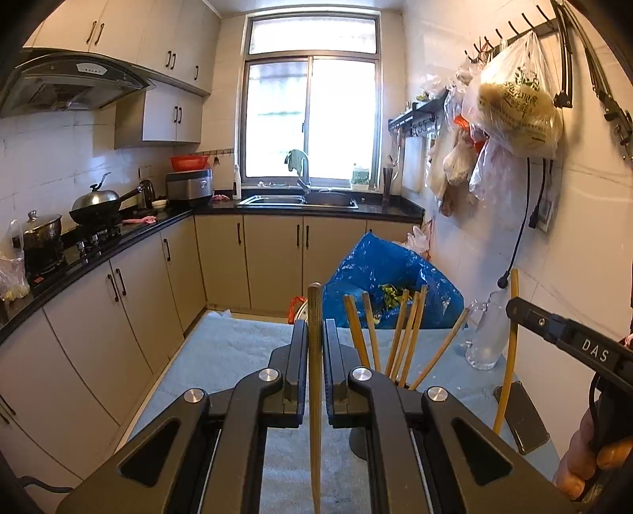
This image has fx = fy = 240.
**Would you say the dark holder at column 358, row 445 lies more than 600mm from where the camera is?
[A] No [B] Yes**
A

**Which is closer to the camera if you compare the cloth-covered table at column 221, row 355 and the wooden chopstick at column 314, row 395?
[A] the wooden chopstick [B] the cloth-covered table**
A

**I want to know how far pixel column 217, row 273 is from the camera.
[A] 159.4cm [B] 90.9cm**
A

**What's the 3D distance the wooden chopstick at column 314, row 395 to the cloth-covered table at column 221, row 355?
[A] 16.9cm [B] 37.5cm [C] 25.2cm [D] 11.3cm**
B

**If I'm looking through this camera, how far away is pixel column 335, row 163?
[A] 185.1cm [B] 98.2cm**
A

